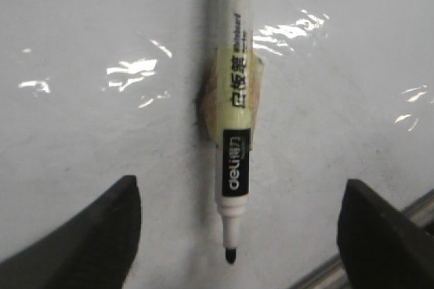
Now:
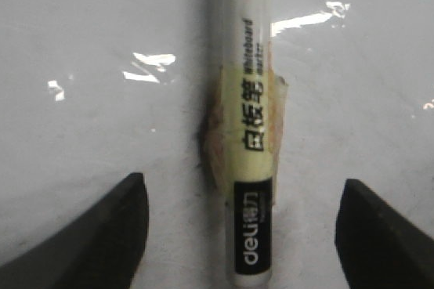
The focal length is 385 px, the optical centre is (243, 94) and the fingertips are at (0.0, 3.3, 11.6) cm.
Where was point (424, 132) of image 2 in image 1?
[371, 114]
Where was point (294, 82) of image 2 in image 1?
[269, 65]
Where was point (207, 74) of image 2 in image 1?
[205, 55]
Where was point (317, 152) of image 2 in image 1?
[285, 121]
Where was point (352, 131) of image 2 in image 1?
[312, 107]
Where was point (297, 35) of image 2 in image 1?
[273, 31]
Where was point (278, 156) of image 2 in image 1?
[255, 117]
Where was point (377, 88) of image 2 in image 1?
[333, 76]
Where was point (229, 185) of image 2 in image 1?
[219, 132]
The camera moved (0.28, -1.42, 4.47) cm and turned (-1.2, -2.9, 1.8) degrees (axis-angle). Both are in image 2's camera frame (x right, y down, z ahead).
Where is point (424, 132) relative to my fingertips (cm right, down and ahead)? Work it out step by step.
In image 1: (371, 114)
Lens distortion: small
Corrected for the turn = (371, 114) rotated by (1.2, 2.9, -1.8) degrees = (393, 102)
Shift in x = 393 - 424 = -31 px
Pixels from centre = 393 - 243 = 150 px
Depth = (focal length * move right - pixels from centre * move ahead) / shift = (385 * 0.28 - 150 * 4.47) / (-31) = (107.8 - 670.5) / (-31) = -562.7 / (-31) = 18.2 cm
Right of the camera = (x - centre x) * depth / focal length = (424 - 243) * 18.2 / 385 = 8.6 cm
Down from the camera = (y - centre y) * depth / focal length = (132 - 94) * 18.2 / 385 = 1.8 cm
Offset = (right, down, depth) - fingertips = (8.6, 1.8, 18.2) - (0.0, 3.3, 11.6) = (8.6, -1.5, 6.6) cm
Between the fingers? no
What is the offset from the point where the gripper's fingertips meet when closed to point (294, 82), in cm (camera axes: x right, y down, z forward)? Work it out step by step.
In image 1: (269, 65)
Lens distortion: small
Corrected for the turn = (269, 65) rotated by (1.2, 2.9, -1.8) degrees = (288, 56)
Shift in y = 56 - 82 = -26 px
Pixels from centre = 56 - 94 = -38 px
Depth = (focal length * move down - pixels from centre * move ahead) / shift = (385 * (-1.42) - (-38) * 4.47) / (-26) = (-546.7 - (-169.86)) / (-26) = -376.84 / (-26) = 14.5 cm
Right of the camera = (x - centre x) * depth / focal length = (294 - 243) * 14.5 / 385 = 1.9 cm
Down from the camera = (y - centre y) * depth / focal length = (82 - 94) * 14.5 / 385 = -0.5 cm
Offset = (right, down, depth) - fingertips = (1.9, -0.5, 14.5) - (0.0, 3.3, 11.6) = (1.9, -3.8, 2.9) cm
Between the fingers? no
